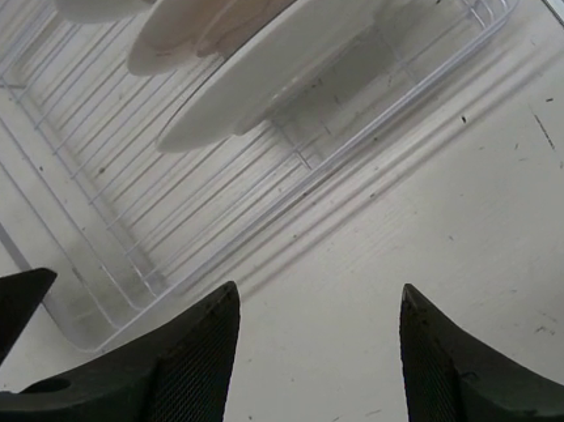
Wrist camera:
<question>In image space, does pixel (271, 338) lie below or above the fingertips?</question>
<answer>Below.</answer>
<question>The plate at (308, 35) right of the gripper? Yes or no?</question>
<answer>No.</answer>
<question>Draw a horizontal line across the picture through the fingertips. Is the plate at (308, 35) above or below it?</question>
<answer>Above.</answer>
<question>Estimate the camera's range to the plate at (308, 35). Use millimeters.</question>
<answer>Approx. 266 millimetres.</answer>
